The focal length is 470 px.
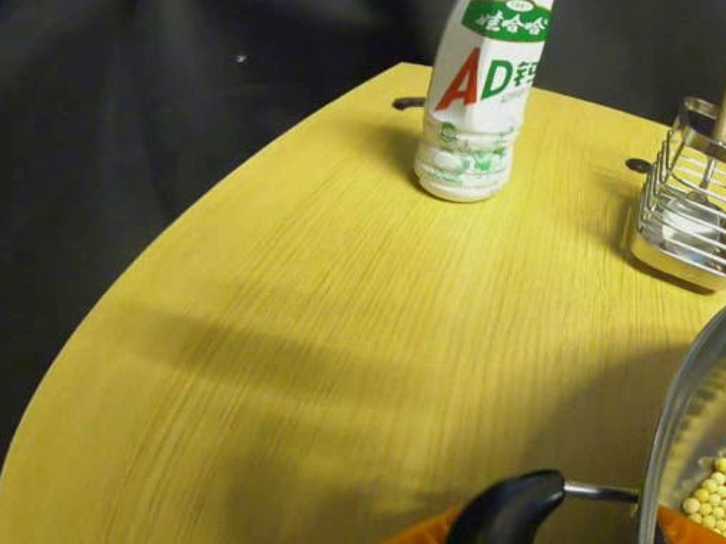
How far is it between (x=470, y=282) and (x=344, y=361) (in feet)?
0.267

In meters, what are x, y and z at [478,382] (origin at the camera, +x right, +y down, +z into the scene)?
(0.047, 0.052, 0.180)

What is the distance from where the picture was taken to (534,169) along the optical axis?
0.326 metres

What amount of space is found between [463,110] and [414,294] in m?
0.119

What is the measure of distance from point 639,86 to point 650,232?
38.5cm

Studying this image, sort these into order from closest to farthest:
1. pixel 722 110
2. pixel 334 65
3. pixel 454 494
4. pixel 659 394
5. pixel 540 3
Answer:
pixel 454 494 < pixel 659 394 < pixel 540 3 < pixel 722 110 < pixel 334 65

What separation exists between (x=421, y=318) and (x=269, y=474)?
0.342 feet

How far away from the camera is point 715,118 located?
234mm

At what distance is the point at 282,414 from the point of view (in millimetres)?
171

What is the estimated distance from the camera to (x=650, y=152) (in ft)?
1.236

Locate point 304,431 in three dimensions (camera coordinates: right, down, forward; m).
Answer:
(-0.026, 0.066, 0.166)

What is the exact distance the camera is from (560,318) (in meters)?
0.208

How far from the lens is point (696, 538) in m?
0.076

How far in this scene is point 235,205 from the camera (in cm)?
27.7

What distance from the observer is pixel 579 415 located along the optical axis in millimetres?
165

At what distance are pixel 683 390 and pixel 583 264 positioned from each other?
0.489 ft

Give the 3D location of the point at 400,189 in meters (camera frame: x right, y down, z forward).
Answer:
(0.022, -0.060, 0.293)

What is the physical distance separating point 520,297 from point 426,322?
0.053 metres

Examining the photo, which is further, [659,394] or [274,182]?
[274,182]

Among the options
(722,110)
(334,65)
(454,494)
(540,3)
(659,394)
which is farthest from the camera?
(334,65)

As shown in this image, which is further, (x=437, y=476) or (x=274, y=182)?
(x=274, y=182)

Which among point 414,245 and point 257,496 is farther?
point 414,245

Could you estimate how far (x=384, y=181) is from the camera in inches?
11.86
